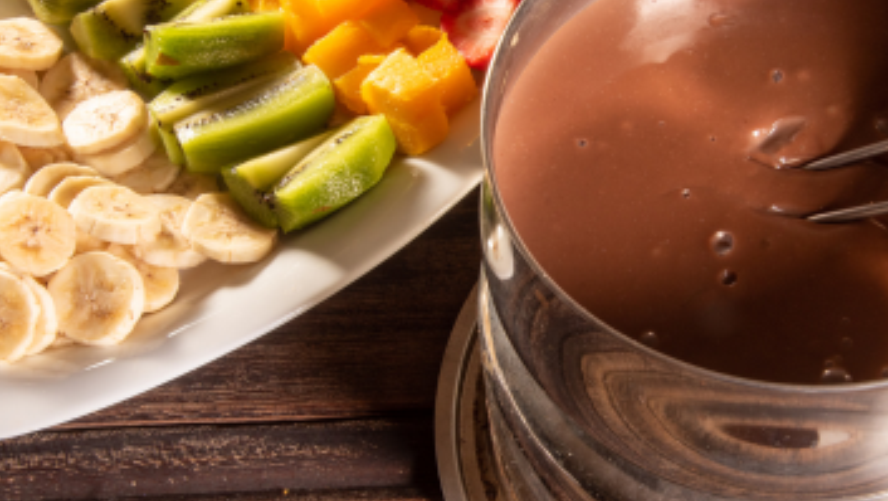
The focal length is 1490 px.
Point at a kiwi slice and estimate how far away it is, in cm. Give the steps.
Position in the image: (257, 122)
Endpoints: (184, 152), (333, 89)
Apparent span = √((333 - 184)² + (152 - 89)²) = 162 px
True span ≈ 5.4 cm
Depth = focal length × true span / apparent span = 1490 × 5.4 / 162 = 49.7 cm
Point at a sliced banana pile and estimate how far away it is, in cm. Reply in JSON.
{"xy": [13, 195], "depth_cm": 47.9}
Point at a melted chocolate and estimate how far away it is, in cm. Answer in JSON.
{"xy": [765, 99], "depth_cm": 35.7}
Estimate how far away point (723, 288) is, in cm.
32.9
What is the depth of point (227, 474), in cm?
45.4
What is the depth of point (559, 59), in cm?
36.2
